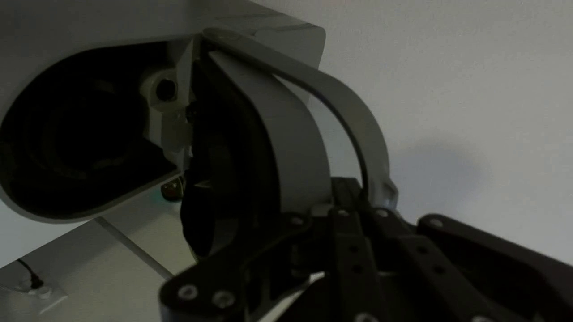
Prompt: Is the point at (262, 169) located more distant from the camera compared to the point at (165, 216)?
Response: No

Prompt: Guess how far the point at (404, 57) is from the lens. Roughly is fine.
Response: 25 in

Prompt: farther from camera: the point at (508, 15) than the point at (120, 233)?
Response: No

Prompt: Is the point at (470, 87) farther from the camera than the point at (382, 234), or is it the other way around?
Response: The point at (470, 87)

